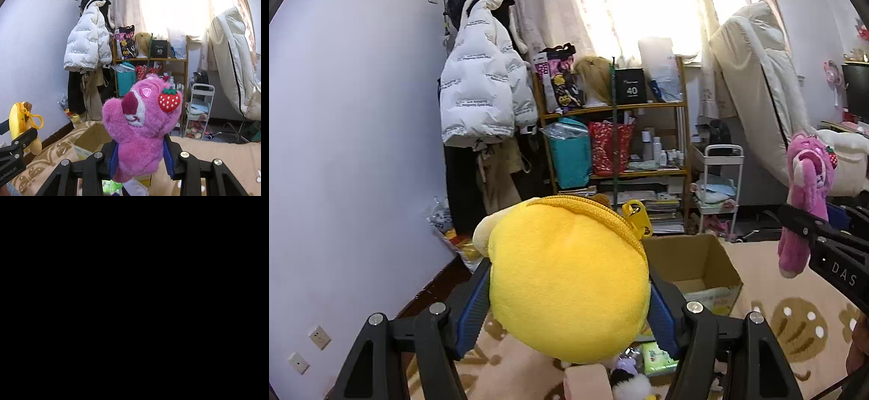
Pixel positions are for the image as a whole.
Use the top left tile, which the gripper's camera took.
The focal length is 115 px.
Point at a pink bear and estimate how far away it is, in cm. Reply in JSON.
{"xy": [142, 127], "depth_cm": 8.8}
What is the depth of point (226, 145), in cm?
40.4
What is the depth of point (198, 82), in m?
0.80
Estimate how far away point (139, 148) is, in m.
0.09
